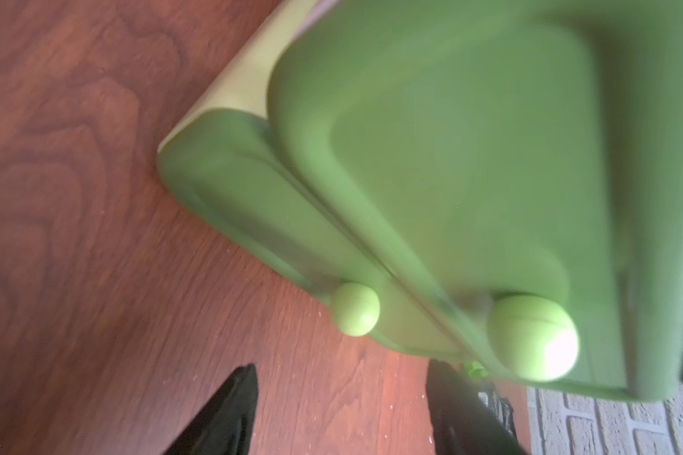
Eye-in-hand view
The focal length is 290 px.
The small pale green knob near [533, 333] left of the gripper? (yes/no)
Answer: No
